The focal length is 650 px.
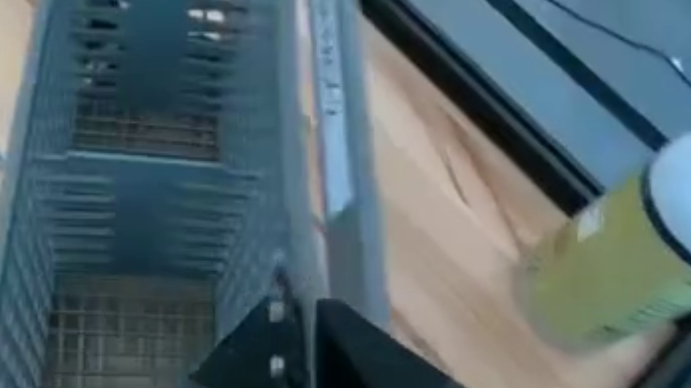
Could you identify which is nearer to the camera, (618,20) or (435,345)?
(435,345)

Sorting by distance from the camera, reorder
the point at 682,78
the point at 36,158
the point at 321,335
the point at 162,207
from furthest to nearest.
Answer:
the point at 682,78, the point at 162,207, the point at 36,158, the point at 321,335

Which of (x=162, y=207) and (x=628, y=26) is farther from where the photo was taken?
(x=628, y=26)

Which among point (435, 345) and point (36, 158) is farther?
point (435, 345)

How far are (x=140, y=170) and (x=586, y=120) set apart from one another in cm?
151.7

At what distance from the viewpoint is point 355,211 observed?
0.141 m

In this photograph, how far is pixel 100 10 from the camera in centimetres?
28.3

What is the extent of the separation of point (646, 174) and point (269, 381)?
0.276 metres

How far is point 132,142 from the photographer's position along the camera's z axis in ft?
1.140

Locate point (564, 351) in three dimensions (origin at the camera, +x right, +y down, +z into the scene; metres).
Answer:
(0.120, 0.088, 0.381)

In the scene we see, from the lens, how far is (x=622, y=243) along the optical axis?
31.8 centimetres

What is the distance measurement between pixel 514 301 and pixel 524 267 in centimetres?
2.0

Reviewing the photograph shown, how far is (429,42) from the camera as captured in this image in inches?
17.80

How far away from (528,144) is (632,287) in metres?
0.130

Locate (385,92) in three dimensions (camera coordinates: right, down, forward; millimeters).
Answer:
(24, -67, 439)

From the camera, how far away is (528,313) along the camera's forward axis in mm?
382

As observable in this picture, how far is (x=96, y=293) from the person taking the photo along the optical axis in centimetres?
29.7

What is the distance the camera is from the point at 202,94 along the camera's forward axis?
1.120 feet

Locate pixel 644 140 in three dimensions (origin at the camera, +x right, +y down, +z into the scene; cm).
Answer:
(68.7, -12.4, 164.1)

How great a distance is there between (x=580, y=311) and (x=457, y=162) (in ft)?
0.399

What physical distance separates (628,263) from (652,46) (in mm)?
1688

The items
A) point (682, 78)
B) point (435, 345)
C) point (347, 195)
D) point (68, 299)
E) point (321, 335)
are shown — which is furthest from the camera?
point (682, 78)

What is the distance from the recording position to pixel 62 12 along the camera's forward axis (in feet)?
0.833
